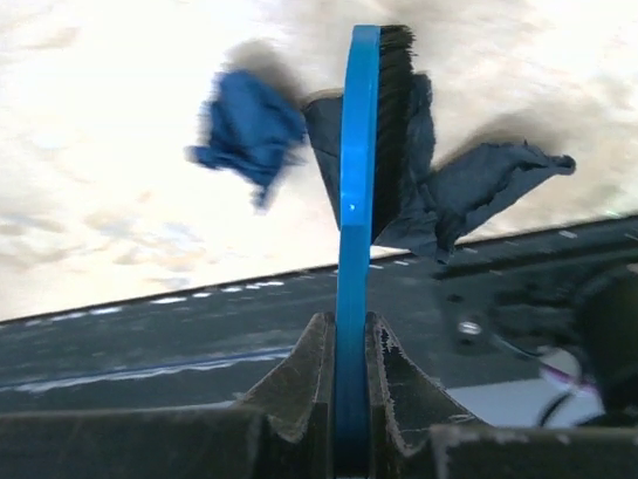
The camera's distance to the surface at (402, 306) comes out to twenty-nine centimetres.
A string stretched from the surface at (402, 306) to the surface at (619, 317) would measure eleven centimetres.
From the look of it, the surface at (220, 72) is twenty-one centimetres from the camera.
